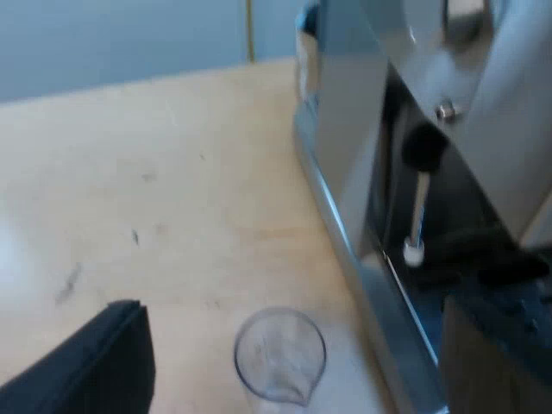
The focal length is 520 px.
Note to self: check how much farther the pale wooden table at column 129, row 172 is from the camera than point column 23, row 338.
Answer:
Approx. 9.9 centimetres.
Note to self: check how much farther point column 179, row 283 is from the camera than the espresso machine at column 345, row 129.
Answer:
Approx. 8.4 centimetres.
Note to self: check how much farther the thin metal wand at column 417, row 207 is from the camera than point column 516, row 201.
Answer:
Approx. 13.1 centimetres.
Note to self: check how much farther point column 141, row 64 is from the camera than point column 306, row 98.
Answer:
Approx. 62.1 centimetres.
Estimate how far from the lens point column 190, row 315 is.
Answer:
Approx. 42.9 centimetres.
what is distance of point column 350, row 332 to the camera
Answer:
Approx. 41.9 centimetres.
